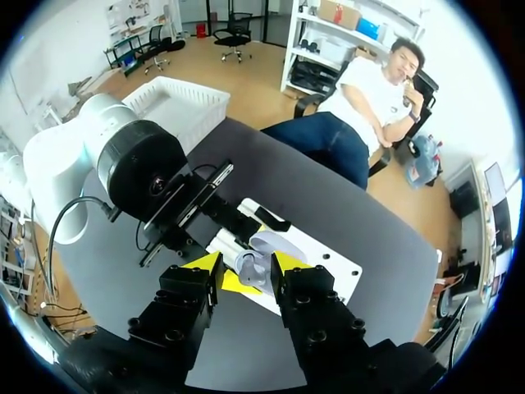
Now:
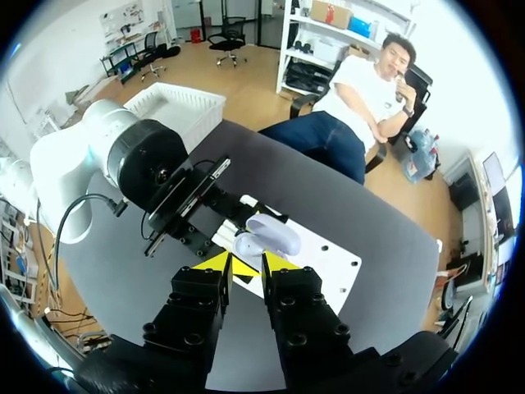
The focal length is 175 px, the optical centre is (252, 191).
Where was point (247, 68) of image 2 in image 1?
[252, 65]
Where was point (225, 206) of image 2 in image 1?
[227, 218]
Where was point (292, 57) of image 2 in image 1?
[298, 56]
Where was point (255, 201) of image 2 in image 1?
[257, 205]
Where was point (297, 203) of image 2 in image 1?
[299, 209]
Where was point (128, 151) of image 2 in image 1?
[118, 158]
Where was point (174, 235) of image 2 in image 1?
[171, 247]
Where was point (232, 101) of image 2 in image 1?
[236, 98]
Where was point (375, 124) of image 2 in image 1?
[380, 128]
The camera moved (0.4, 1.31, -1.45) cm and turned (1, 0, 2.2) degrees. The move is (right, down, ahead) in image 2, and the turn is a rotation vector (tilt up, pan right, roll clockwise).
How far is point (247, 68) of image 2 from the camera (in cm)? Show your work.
Match in image 1: (252, 65)
Lens distortion: too large to triangulate
Depth by eye: about 217.9 cm
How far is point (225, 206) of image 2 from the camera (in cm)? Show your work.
Match in image 1: (227, 218)
Lens distortion: small
Corrected for the turn = (227, 218) rotated by (-1, 0, -2.2) degrees = (228, 222)
Parallax in y = 222 - 206 = 16 px
Pixels from centre = 222 - 191 = 31 px
Depth = (focal length * move down - pixels from centre * move ahead) / parallax = (175 * 1.31 - 31 * (-1.45)) / 16 = (229.25 - (-44.95)) / 16 = 274.2 / 16 = 17.1 cm
